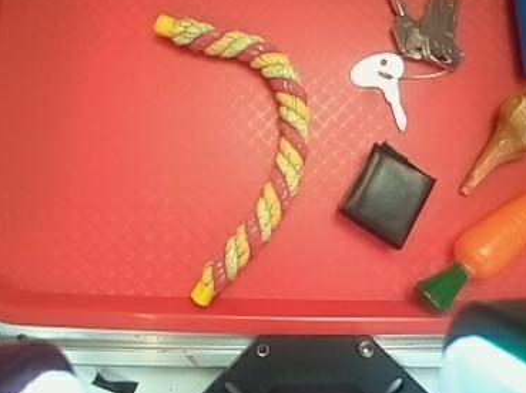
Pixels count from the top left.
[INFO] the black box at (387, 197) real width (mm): 41
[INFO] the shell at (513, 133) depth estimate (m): 0.284
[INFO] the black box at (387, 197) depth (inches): 10.8
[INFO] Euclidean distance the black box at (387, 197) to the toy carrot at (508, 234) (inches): 3.1
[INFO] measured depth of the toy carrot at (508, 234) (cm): 27.9
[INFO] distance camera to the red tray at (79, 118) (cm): 29.9
